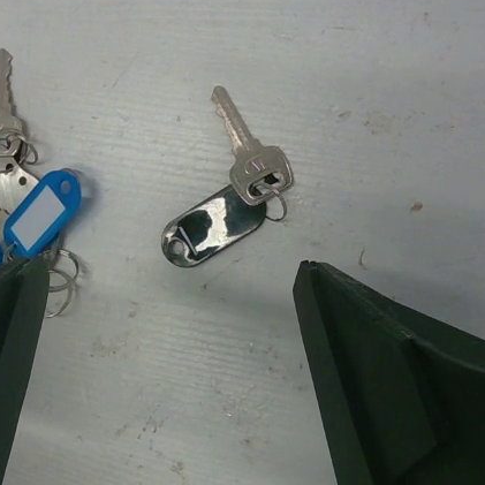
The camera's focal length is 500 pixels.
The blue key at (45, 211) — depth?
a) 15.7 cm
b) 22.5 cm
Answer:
b
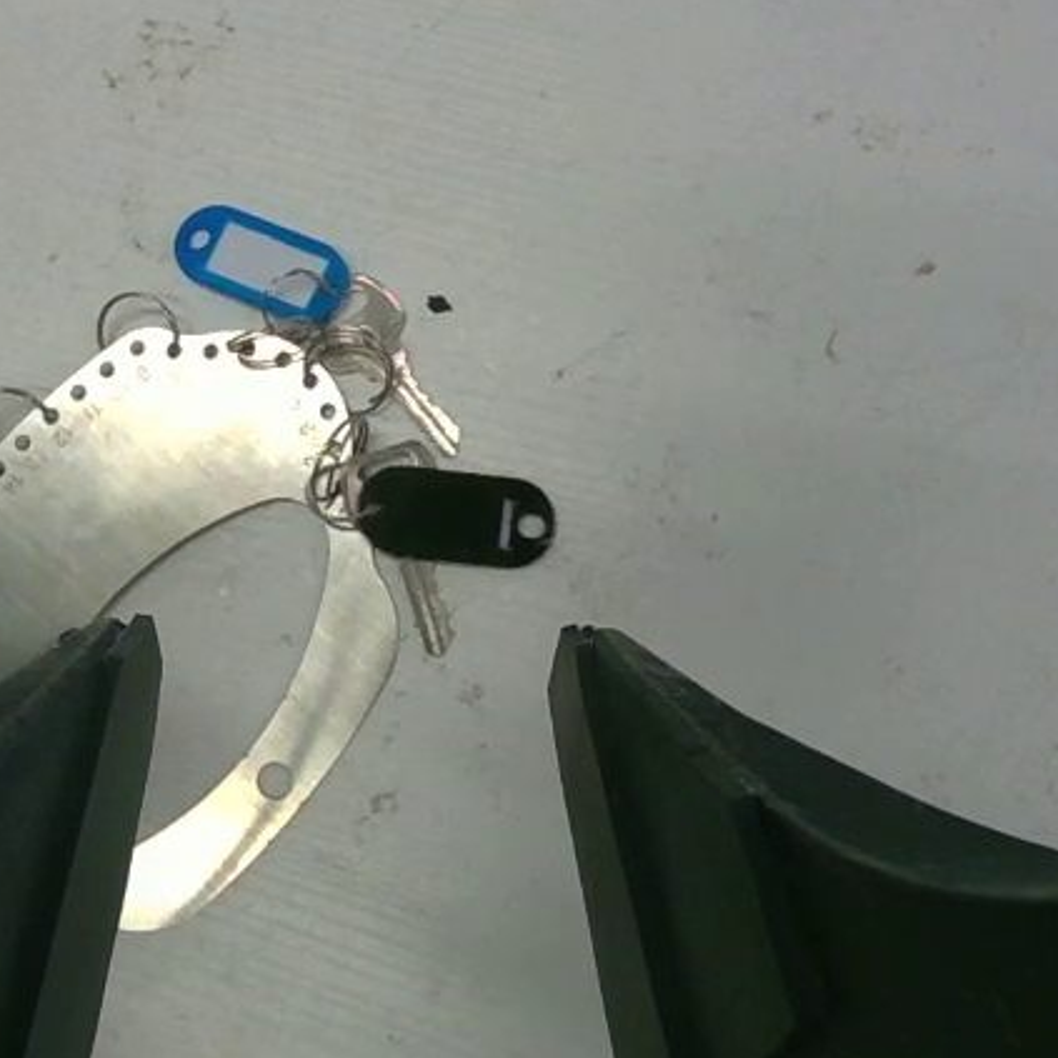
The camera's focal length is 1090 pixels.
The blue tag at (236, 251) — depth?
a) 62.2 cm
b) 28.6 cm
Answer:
b
